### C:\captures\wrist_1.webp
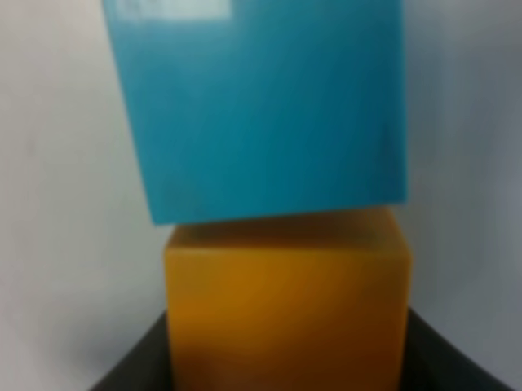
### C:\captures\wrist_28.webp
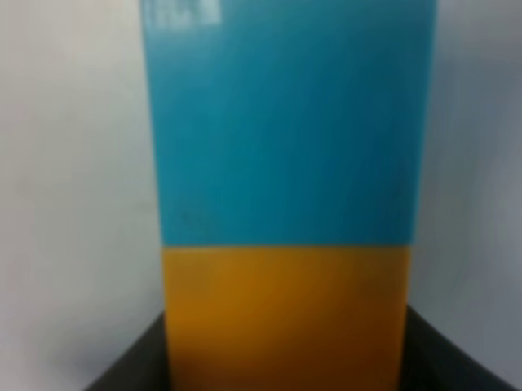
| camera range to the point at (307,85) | 7.1 cm |
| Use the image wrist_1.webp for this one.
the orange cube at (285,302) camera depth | 8.0 cm |
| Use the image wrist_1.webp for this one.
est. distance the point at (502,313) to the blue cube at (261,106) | 9.0 cm |
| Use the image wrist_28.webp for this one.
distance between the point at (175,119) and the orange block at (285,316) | 3.7 cm |
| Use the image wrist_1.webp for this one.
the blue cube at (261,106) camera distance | 7.2 cm |
